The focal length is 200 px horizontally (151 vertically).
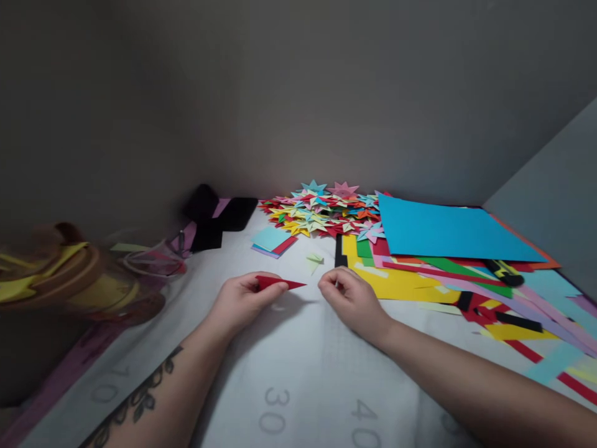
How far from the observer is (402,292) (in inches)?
12.98

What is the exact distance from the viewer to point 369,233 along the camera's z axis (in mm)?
437

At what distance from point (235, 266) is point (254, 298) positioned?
14.9cm

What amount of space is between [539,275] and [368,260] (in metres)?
0.315

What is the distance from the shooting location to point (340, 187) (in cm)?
52.0

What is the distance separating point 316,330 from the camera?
288 millimetres

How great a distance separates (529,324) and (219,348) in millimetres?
450

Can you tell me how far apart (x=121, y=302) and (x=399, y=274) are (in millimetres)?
425

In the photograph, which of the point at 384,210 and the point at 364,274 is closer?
the point at 364,274

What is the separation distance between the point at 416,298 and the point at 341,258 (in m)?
0.149

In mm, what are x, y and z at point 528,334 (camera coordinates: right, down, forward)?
(337, 214, 275)

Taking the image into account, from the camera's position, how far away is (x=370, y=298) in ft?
0.820

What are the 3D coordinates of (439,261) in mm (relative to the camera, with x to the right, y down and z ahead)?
(279, 97, 374)

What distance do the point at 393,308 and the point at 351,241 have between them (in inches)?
7.11

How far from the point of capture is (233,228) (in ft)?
1.615

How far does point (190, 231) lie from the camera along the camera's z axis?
483 millimetres

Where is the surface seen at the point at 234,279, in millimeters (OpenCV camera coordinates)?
(-87, 102, 272)

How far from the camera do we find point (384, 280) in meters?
0.349

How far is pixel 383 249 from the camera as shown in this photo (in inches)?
15.87

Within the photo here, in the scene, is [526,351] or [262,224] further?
[262,224]

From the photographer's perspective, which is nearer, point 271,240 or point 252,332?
point 252,332
